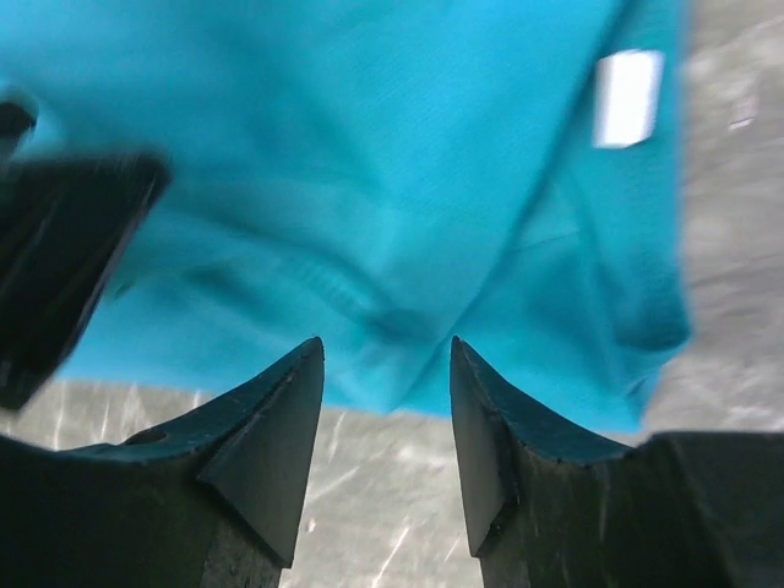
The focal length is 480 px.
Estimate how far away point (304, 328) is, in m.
0.203
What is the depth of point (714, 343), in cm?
17.2
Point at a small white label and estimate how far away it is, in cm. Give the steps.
Pixel: (626, 98)
Edge pixels: (623, 149), (631, 50)
Size in the image = √((631 - 623)² + (149 - 50)²) = 99 px
Actual size ≈ 2.8 cm
Distance from the camera = focal length · actual size / size in the image = 480 · 2.8 / 99 = 13.6 cm
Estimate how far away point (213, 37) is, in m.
0.174
